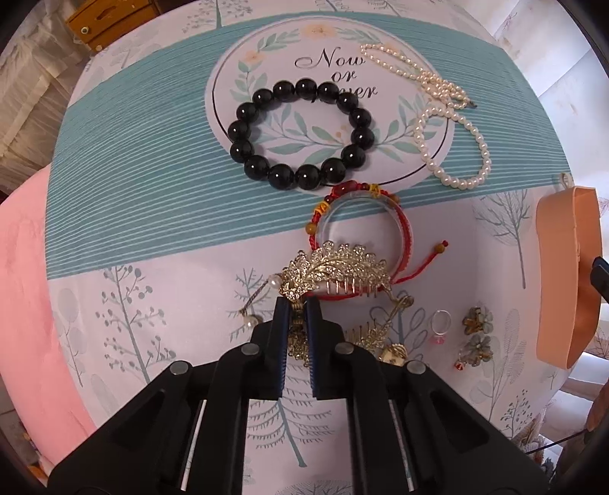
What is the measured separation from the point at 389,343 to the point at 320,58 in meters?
0.217

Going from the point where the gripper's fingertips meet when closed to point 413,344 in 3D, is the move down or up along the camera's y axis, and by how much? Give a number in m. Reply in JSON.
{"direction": "down", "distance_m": 0.032}

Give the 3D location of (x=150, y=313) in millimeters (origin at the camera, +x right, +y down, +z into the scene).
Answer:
(-101, 50, 132)

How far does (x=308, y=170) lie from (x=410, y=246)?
0.246ft

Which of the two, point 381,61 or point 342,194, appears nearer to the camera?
point 342,194

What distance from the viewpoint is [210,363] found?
0.071 m

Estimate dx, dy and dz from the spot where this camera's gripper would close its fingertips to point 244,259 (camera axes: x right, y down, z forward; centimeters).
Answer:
(-3.1, -2.4, 0.3)

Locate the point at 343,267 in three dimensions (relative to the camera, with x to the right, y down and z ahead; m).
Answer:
(0.025, 0.015, 0.125)

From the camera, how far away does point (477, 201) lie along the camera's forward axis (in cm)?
13.4

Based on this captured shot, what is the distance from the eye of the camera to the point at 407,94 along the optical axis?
0.144 metres

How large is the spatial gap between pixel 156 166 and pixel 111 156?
62mm

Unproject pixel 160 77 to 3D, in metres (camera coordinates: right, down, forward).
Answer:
(-0.131, -0.154, 0.153)

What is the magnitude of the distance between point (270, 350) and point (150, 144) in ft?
0.556

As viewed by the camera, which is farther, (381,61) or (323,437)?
(381,61)

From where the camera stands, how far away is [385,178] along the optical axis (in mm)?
137

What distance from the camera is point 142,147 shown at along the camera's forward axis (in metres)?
0.144

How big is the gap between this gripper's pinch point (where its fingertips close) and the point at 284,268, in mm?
20

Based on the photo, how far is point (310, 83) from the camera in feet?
0.440

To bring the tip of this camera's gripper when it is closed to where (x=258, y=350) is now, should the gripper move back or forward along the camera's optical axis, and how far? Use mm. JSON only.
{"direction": "back", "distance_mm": 58}

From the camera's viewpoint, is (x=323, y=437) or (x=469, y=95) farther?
(x=469, y=95)

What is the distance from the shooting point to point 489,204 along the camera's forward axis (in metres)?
0.134

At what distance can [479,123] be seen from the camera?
14.2 centimetres

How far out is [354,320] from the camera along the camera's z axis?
0.421 ft

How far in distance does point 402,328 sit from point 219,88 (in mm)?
216

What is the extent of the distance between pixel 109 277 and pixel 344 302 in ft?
0.568
